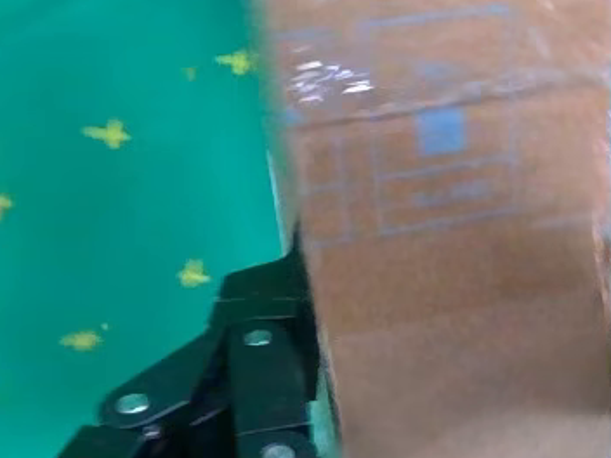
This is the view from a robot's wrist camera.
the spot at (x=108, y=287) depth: 14.9 in
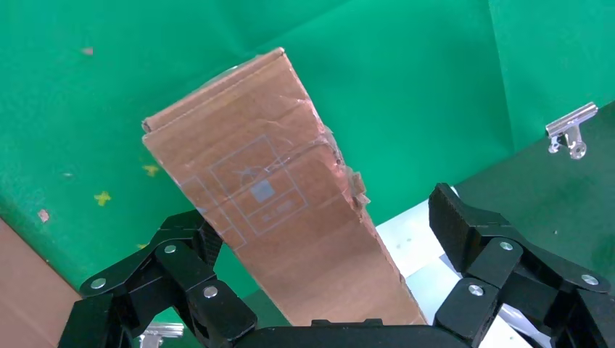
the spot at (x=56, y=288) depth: 14.3 in
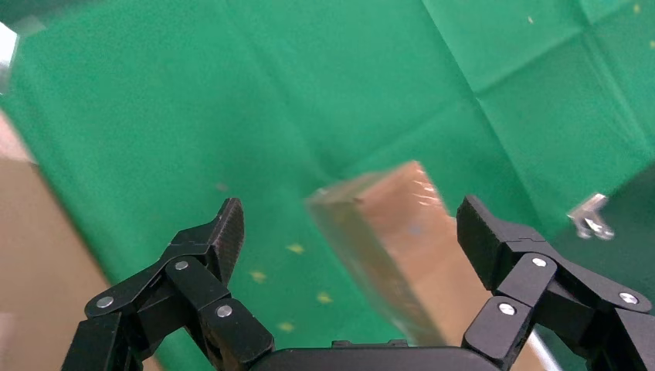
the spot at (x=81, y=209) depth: 14.8 in
